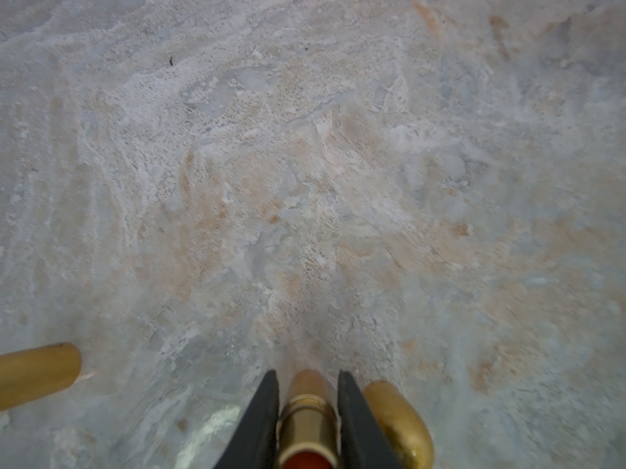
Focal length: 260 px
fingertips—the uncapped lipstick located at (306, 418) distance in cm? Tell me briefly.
Estimated at 2.1 centimetres.
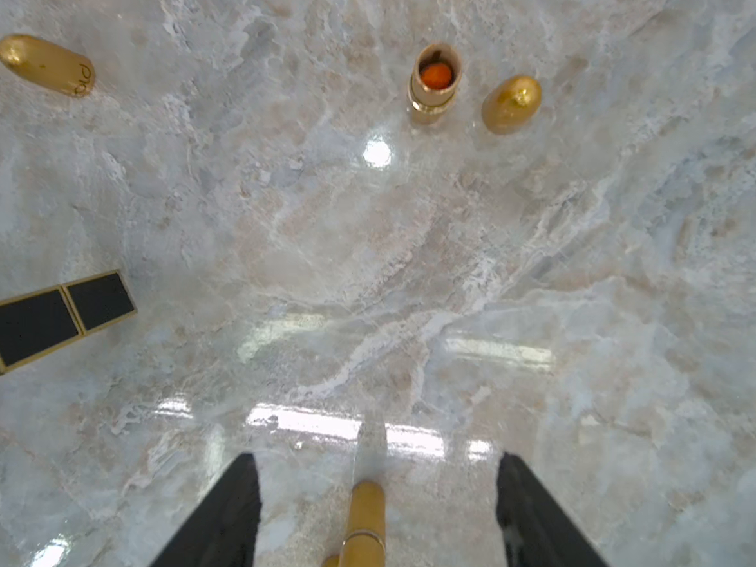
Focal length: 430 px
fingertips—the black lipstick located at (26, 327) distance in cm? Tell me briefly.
Estimated at 14.6 centimetres.
